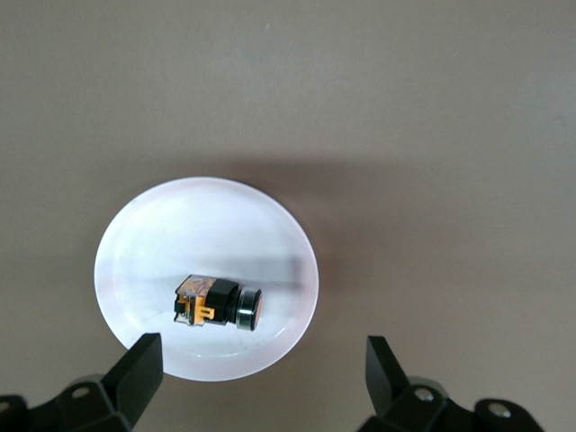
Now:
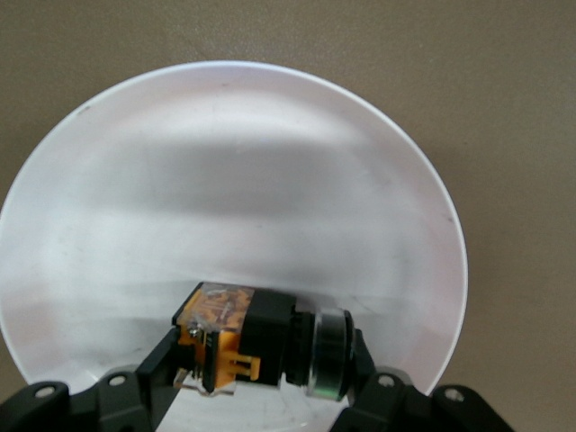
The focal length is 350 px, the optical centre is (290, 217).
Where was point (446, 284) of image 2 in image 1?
[310, 271]
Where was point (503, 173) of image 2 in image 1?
[337, 214]
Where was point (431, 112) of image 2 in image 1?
[295, 187]
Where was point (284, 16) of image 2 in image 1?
[220, 150]
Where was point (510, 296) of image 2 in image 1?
[352, 276]
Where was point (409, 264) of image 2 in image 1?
[293, 261]
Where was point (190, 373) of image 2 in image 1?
[182, 315]
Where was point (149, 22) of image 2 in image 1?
[159, 156]
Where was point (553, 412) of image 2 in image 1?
[387, 339]
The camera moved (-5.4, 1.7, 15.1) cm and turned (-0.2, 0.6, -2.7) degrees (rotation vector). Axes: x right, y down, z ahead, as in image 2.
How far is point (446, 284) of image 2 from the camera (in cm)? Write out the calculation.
Match in image 1: (310, 271)
Lens distortion: small
With the camera's turn undone = (310, 271) rotated by (0.2, -0.6, 2.7) degrees = (304, 271)
Disparity in x = 304 - 446 = -142 px
Pixels from centre = 304 - 290 = 14 px
Depth = (focal length * move right - pixels from centre * move ahead) / disparity = (350 * (-5.4) - 14 * 15.1) / (-142) = (-1890 - 211.4) / (-142) = -2101.4 / (-142) = 14.8 cm
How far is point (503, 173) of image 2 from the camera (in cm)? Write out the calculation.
Match in image 1: (337, 214)
Lens distortion: small
With the camera's turn undone = (337, 214) rotated by (0.2, -0.6, 2.7) degrees = (333, 215)
Disparity in x = 333 - 503 = -170 px
Pixels from centre = 333 - 290 = 43 px
Depth = (focal length * move right - pixels from centre * move ahead) / disparity = (350 * (-5.4) - 43 * 15.1) / (-170) = (-1890 - 649.3) / (-170) = -2539.3 / (-170) = 14.9 cm
